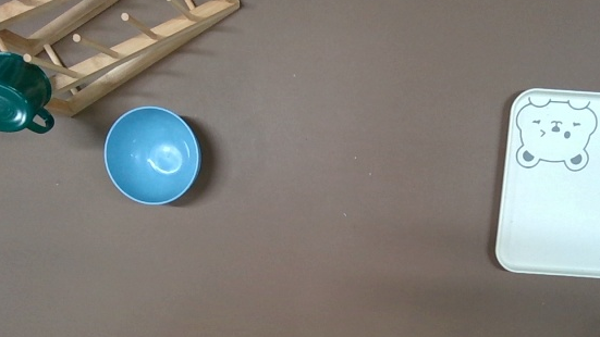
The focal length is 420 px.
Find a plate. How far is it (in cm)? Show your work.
Location: (588, 202)
Edges: (585, 276), (597, 92)
Size in pixels = sqrt((597 - 585)^2 + (276 - 92)^2) = 184 px
Physical size ≈ 26.6 cm
Distance = focal length * physical size / size in pixels = 420 * 26.6 / 184 = 60.7 cm
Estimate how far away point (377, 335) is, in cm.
65.2
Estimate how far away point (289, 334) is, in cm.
65.8
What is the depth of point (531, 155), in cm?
60.9
